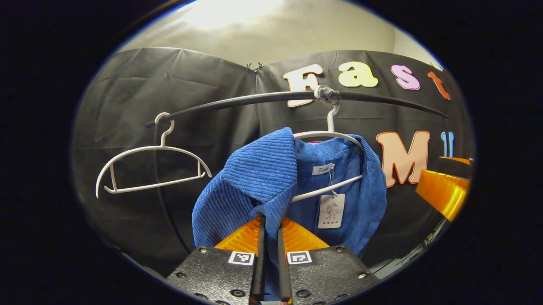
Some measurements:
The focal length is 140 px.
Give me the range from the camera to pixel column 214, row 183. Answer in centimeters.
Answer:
Approximately 11.8 cm.
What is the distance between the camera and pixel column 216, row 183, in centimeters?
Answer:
It's roughly 11.7 cm from the lens.
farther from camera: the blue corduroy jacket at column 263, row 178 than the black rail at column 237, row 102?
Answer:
no
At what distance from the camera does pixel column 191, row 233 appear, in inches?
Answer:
It's about 18.4 in away.
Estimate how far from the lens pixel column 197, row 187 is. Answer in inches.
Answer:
Around 21.5 in.
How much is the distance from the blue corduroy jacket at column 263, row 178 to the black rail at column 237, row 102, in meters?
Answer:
0.152 m
